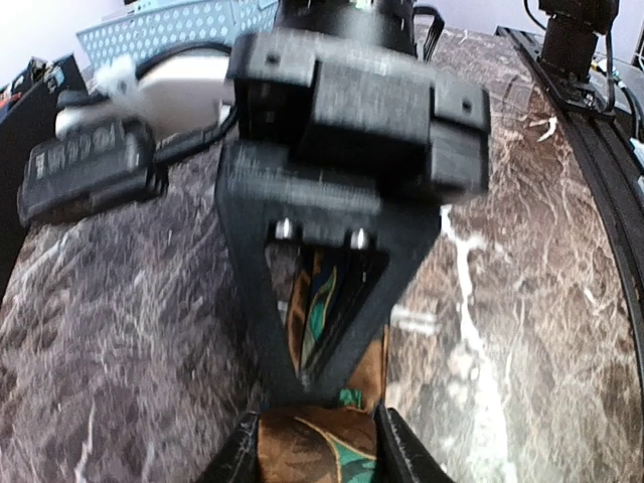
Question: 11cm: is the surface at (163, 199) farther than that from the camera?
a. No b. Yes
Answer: b.

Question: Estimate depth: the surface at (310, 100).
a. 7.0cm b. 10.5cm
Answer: a.

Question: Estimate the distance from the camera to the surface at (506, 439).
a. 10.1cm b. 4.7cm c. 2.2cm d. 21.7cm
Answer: a.

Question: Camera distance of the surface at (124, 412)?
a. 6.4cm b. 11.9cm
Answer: b.

